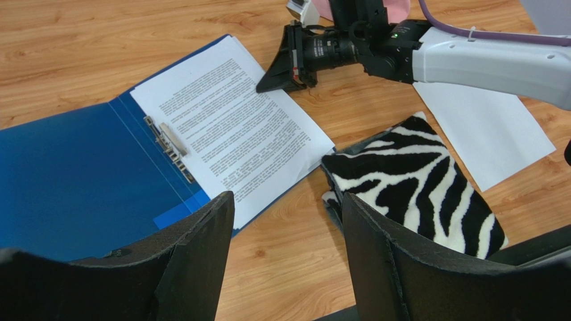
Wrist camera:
1. How far must you still advance to be level with the clip at (167, 133) (m)? Digits only.
0.267
2. How far must you still advance to be level with the blue folder (m)? Digits only.
0.171
3. By how much, and which way, is the clip at (167, 133) off to the side of the gripper (m)? Digits only. Count right as positive.
-0.207
